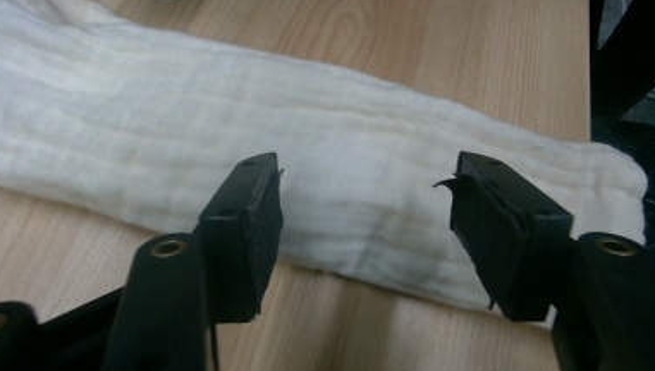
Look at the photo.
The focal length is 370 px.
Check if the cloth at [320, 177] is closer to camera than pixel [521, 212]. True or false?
false
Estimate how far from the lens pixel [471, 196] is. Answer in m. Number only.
0.088
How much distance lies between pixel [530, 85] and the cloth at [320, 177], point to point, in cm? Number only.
11.1
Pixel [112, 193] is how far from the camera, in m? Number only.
0.112
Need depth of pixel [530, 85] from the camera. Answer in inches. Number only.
6.4
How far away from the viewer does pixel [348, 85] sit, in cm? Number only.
13.2
